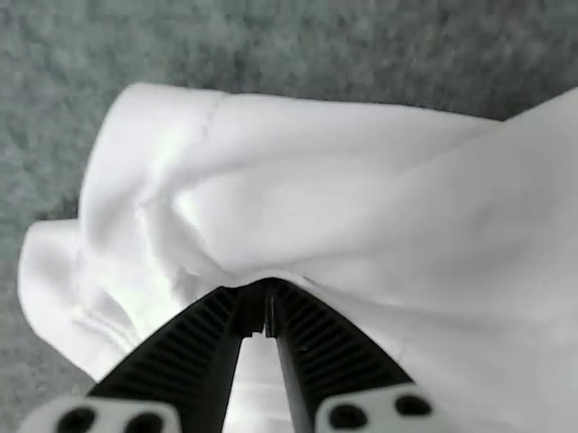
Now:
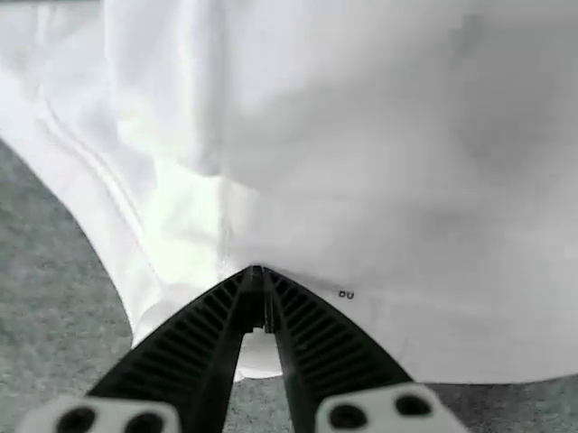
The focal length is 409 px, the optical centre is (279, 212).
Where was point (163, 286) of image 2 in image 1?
hidden
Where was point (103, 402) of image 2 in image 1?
on the gripper
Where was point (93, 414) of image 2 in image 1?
on the gripper
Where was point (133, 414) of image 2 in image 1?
on the gripper
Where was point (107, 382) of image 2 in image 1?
on the gripper
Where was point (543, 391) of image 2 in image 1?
out of view
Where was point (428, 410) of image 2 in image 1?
on the gripper
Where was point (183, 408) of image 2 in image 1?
on the gripper
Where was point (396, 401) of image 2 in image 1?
on the gripper
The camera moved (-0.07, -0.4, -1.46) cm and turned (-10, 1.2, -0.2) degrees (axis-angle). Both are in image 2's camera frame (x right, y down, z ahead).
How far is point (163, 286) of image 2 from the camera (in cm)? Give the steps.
Same point in image 1: hidden, so can't triangulate
Depth by eye ~ 13.3 cm
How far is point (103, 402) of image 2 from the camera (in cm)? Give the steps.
Same point in image 1: it moves with the camera, so can't triangulate
Depth by eye ~ 7.4 cm
